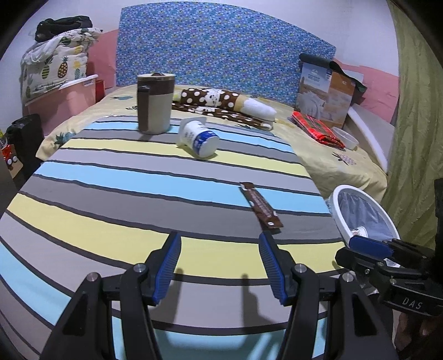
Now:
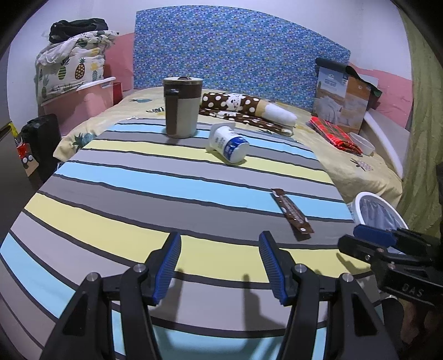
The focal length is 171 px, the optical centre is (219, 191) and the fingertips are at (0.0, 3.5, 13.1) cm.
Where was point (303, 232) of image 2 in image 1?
[270, 226]
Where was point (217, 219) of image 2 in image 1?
[184, 214]
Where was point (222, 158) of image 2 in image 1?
[192, 153]
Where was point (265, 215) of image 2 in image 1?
[231, 209]
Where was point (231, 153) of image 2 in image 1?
[200, 148]
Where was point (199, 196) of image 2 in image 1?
[165, 191]
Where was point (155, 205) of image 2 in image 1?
[122, 201]
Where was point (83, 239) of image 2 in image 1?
[59, 237]
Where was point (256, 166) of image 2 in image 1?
[226, 160]
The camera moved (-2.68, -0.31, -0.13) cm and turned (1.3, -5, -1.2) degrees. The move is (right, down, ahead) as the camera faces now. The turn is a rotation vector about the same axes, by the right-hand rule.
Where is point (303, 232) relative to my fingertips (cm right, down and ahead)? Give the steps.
Match in image 1: (270, 226)
Lens distortion: too large to triangulate
Estimated depth ~ 19.3 cm
Right of the camera ~ 10.5 cm
Down from the camera ~ 5.3 cm
From the fingertips = (right, down, depth) - fingertips = (10.5, 5.3, 19.3) - (0.0, 3.5, 13.1) = (10.5, 1.8, 6.2) cm
Would closing now pinch that exact spot? no
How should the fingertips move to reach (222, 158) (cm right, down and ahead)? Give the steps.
Match in image 1: (192, 153)
Lens distortion: small
With the camera's turn undone = (192, 153) rotated by (-1.3, 5, 1.2) degrees = (208, 157)
Shift in x = 208 - 222 = -14 px
Pixels from centre = 208 - 219 = -11 px
Depth = (focal length * move right - pixels from centre * move ahead) / shift = (171 * (-2.68) - (-11) * (-0.13)) / (-14) = (-458.28 - 1.43) / (-14) = -459.71 / (-14) = 32.8 cm
Right of the camera = (x - centre x) * depth / focal length = (222 - 219) * 32.8 / 171 = 0.6 cm
Down from the camera = (y - centre y) * depth / focal length = (158 - 191) * 32.8 / 171 = -6.3 cm
From the fingertips = (right, down, depth) - fingertips = (0.6, -6.3, 32.8) - (0.0, 3.5, 13.1) = (0.6, -9.8, 19.7) cm
Would closing now pinch that exact spot? no
